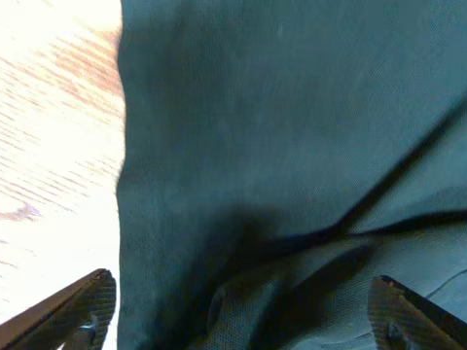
[request] Which direction, left or right, aligns the end effector with the dark fabric @ (339, 163)?
[reply] right
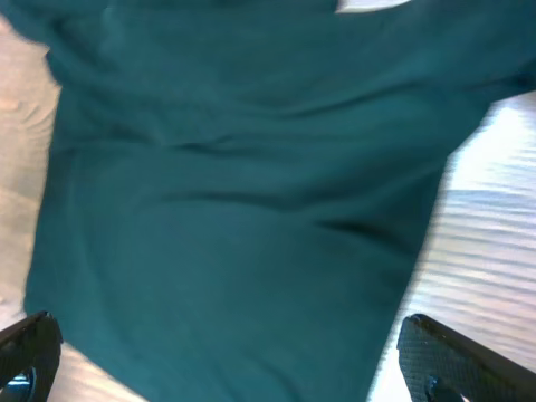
[request] Which direction, left or right, aligns the end effector with the dark fabric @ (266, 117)?
[reply] right
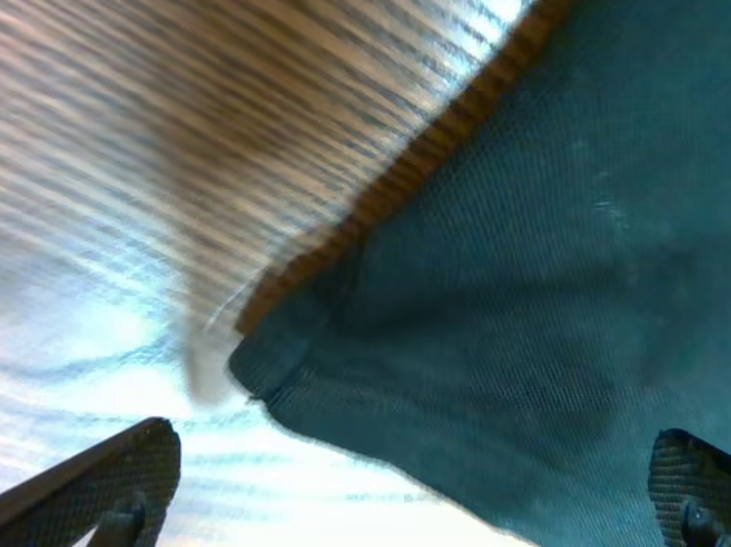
[request] Which direction, left or right, aligns the end effector with the dark fabric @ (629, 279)?
[reply] right
